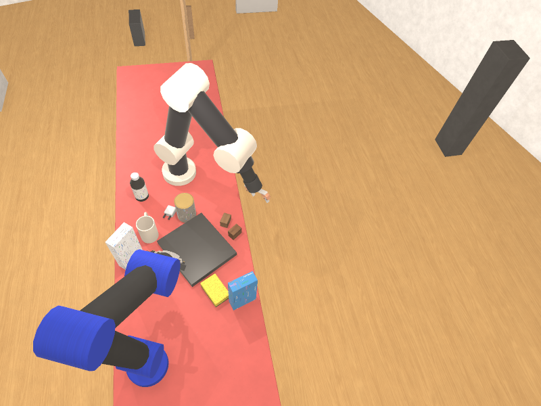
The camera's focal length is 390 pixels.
- does the sponge located at column 215, row 289 exceed 1.1m in distance from the camera
Answer yes or no.
- Yes.
- Depth estimate for the box located at column 198, row 248, please. (in m)
- 1.48m.
- From the camera, how far is the mug located at column 146, row 224? (in m)
- 1.51m.
